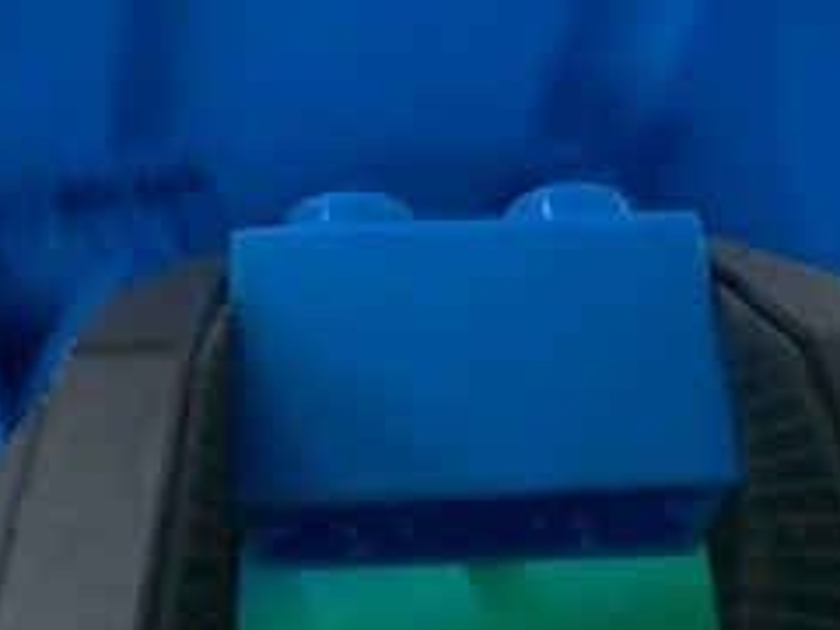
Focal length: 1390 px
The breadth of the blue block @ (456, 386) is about 3 cm.
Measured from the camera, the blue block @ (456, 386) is 8 cm away.
